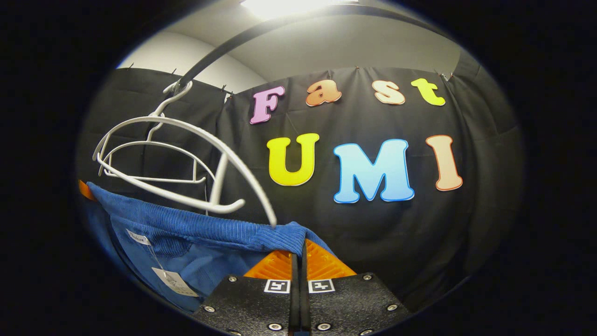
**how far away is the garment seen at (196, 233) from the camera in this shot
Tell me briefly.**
Maybe 11.9 cm.

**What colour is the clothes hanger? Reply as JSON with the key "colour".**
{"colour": "white"}

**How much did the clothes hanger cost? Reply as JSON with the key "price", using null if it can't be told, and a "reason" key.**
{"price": null, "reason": "The photo doesn't show what the hanger cost."}

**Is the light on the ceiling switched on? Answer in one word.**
Yes

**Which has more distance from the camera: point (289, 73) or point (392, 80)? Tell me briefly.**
Point (289, 73) sits farther back.

